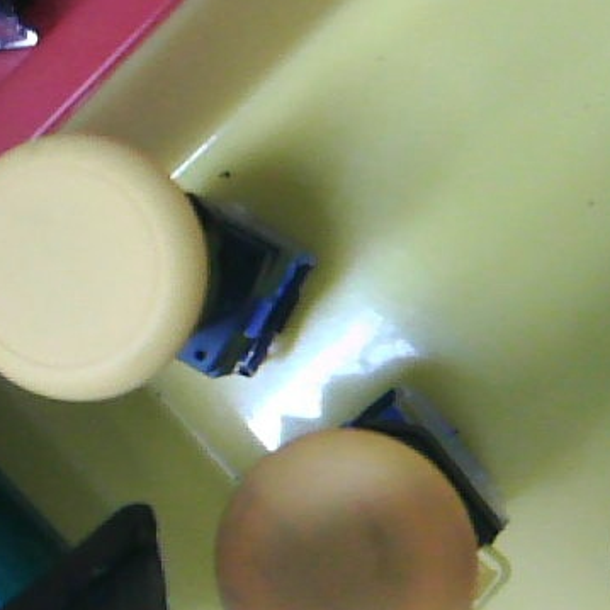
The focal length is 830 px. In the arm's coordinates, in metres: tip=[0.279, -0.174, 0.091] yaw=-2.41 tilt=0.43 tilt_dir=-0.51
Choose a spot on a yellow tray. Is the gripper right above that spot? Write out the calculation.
Yellow tray: at (609, 189)
Spot straight below the gripper: (401, 554)
Offset right in the image ≈ 0.038 m
Offset up in the image ≈ 0.065 m
Image right, in the arm's axes = (cos(yaw), sin(yaw)) = (cos(-2.41), sin(-2.41)) = (-0.744, -0.668)
Image up, in the arm's axes = (-sin(yaw), cos(yaw)) = (0.668, -0.744)
Move = offset right × image right + offset up × image up = 0.038 × (-0.744, -0.668) + 0.065 × (0.668, -0.744) = (0.015, -0.074) m
New position = tip + move = (0.279, -0.174) + (0.015, -0.074) = (0.294, -0.248) m
Distance to move = √(0.015² + (-0.074)²) = 0.076 m
Lined up (within 0.02 m)? 0.076 ≥ 0.02, so no
